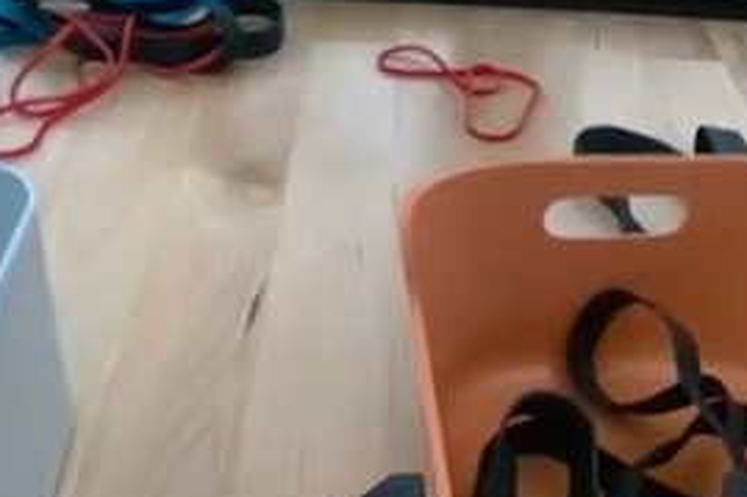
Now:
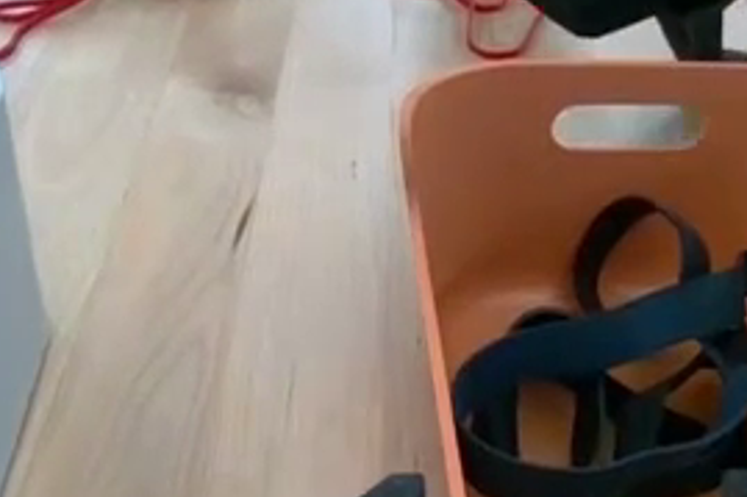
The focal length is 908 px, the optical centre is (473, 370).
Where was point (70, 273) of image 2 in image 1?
[93, 360]
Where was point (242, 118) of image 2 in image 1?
[253, 205]
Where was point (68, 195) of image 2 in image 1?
[90, 284]
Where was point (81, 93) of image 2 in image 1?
[102, 184]
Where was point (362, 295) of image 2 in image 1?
[367, 376]
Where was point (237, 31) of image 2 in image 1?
[248, 121]
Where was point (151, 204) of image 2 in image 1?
[168, 291]
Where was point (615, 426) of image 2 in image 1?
out of view
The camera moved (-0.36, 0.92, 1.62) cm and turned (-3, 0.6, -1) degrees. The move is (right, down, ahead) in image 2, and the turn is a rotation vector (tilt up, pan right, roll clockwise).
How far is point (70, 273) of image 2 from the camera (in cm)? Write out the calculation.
Same point in image 1: (93, 360)
Lens distortion: small
Without the rotation = (93, 360) rotated by (3, -0.6, 1) degrees = (82, 305)
Disparity in y = 305 - 273 = 32 px
Pixels from centre = 305 - 370 = -65 px
Depth = (focal length * move down - pixels from centre * move ahead) / disparity = (908 * 0.92 - (-65) * 1.62) / 32 = (835.36 - (-105.3)) / 32 = 940.66 / 32 = 29.4 cm
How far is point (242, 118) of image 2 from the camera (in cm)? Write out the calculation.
Same point in image 1: (253, 205)
Lens distortion: small
Without the rotation = (253, 205) rotated by (3, -0.6, 1) degrees = (244, 151)
Disparity in y = 151 - 118 = 33 px
Pixels from centre = 151 - 370 = -219 px
Depth = (focal length * move down - pixels from centre * move ahead) / disparity = (908 * 0.92 - (-219) * 1.62) / 33 = (835.36 - (-354.78)) / 33 = 1190.14 / 33 = 36.1 cm
